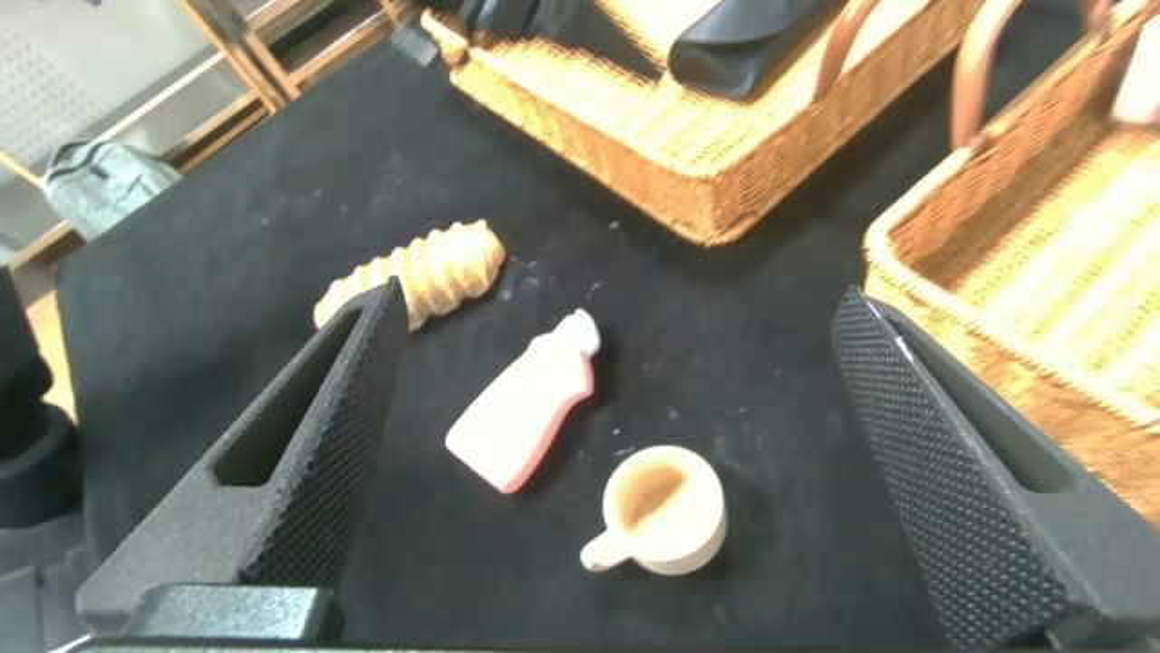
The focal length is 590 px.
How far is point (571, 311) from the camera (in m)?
0.41
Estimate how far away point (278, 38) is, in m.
2.24
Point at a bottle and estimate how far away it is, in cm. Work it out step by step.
Location: (501, 436)
Edge pixels: (474, 471), (596, 325)
Size in the image = √((596 − 474)² + (471 − 325)²) = 190 px
Actual size ≈ 11.5 cm
Depth = focal length × actual size / size in the image = 590 × 11.5 / 190 = 35.7 cm
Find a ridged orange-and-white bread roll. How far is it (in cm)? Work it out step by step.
Location: (444, 265)
Edge pixels: (393, 253), (426, 318)
Size in the image = √((426 − 393)² + (318 − 253)²) = 73 px
Actual size ≈ 5.4 cm
Depth = focal length × actual size / size in the image = 590 × 5.4 / 73 = 43.6 cm
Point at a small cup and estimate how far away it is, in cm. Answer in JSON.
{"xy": [662, 490], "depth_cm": 31.1}
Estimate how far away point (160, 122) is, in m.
2.09
